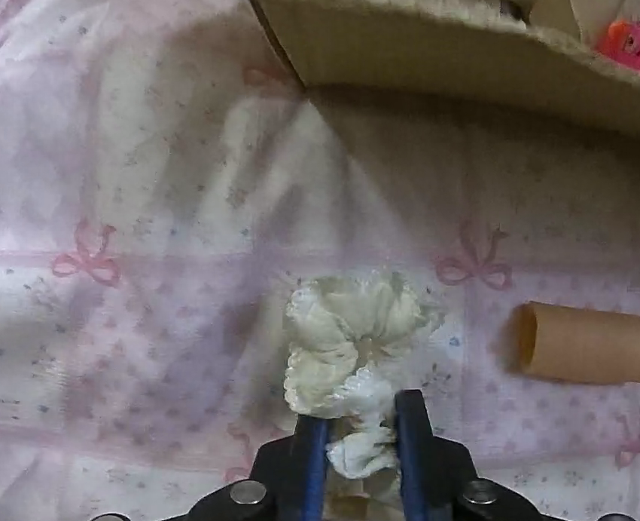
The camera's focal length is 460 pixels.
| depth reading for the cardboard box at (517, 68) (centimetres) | 7.7 |
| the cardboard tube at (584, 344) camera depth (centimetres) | 12.4 |
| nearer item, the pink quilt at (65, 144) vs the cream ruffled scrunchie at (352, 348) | cream ruffled scrunchie |
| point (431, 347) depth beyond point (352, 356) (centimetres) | 2.0 |
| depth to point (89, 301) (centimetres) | 13.1 |
